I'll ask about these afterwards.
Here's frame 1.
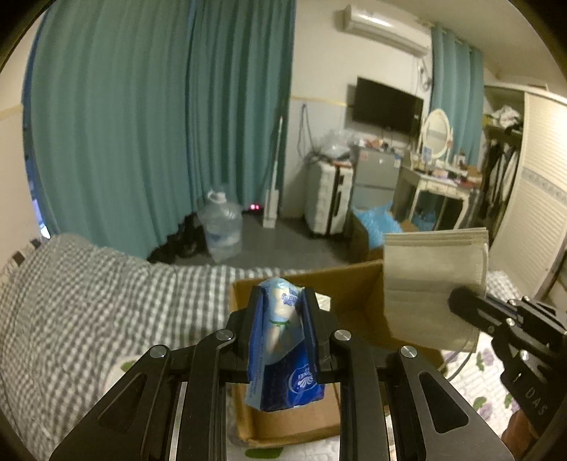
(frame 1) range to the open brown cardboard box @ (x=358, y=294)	32cm
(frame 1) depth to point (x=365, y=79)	142cm
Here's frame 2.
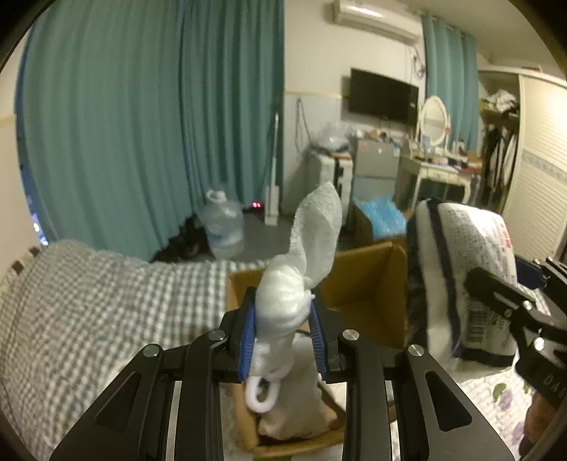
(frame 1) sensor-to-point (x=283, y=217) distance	217cm
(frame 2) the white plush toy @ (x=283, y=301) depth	9cm
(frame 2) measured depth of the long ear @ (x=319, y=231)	10cm
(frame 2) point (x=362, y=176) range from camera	157cm
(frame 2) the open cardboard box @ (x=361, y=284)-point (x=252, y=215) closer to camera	the open cardboard box @ (x=361, y=284)
